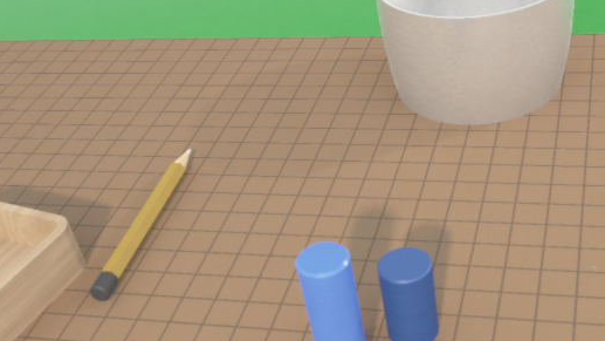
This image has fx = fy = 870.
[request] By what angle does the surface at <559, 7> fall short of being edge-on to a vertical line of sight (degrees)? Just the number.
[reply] 1
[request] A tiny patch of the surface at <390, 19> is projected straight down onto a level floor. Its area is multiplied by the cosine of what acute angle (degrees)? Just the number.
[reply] 89
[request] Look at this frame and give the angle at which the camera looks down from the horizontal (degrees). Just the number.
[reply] 33
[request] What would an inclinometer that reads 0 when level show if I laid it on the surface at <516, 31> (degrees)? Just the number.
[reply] 89
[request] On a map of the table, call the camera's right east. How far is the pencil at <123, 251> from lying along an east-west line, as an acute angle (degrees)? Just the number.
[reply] 75
